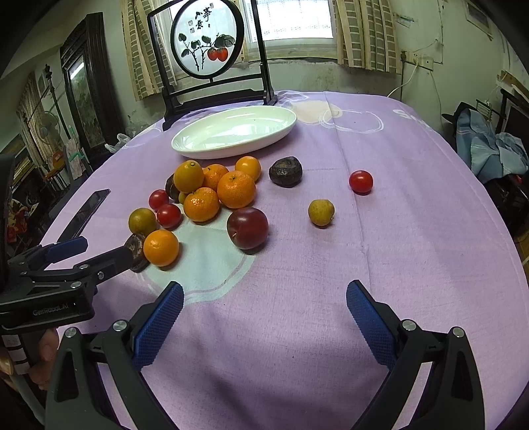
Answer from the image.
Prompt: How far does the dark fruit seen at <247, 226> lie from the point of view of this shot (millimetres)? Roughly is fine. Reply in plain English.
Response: It's roughly 180 mm from the lens.

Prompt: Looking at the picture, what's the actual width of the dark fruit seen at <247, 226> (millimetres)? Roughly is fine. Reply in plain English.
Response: Probably around 38 mm.

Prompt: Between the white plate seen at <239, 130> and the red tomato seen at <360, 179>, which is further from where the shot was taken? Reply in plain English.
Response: The more distant is the white plate.

